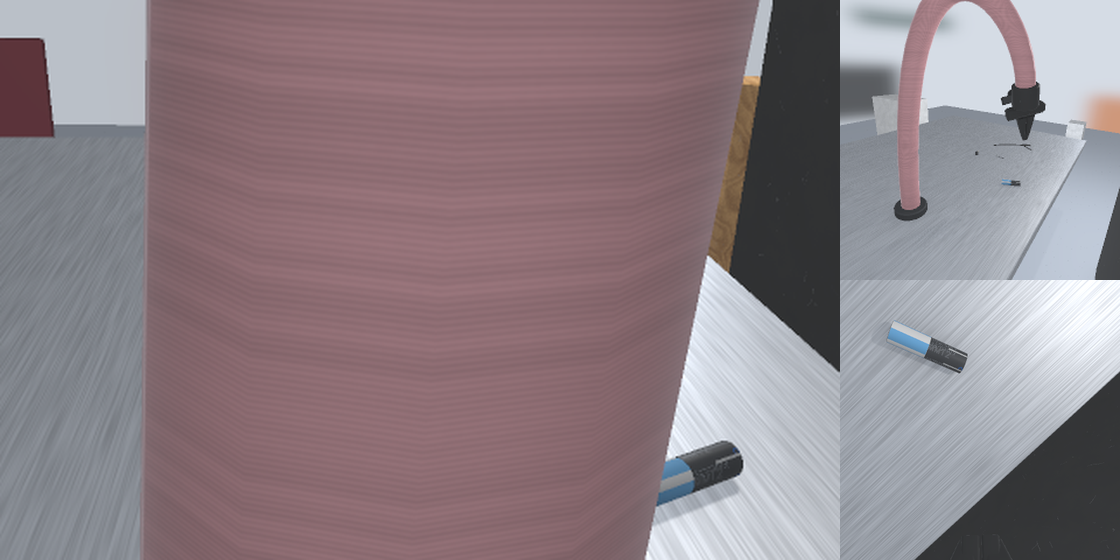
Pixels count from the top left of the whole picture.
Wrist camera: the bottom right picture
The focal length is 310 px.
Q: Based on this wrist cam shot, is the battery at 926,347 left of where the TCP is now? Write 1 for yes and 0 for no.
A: 1
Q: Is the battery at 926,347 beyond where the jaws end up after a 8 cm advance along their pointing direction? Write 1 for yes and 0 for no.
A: 1
